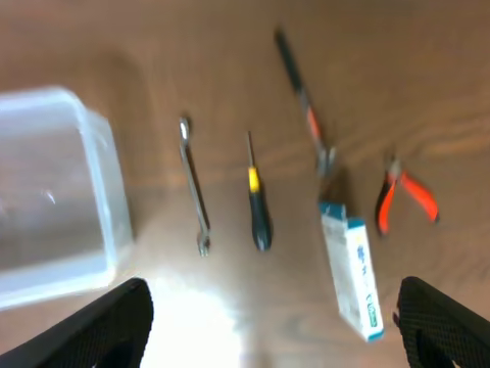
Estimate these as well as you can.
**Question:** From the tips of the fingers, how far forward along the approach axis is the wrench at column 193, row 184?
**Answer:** 292 mm

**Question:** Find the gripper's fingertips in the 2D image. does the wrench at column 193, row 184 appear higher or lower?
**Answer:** higher

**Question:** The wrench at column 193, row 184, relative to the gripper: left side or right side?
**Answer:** left

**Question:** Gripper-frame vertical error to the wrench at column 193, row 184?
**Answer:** down: 98 mm

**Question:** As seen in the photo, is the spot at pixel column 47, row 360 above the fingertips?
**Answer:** no

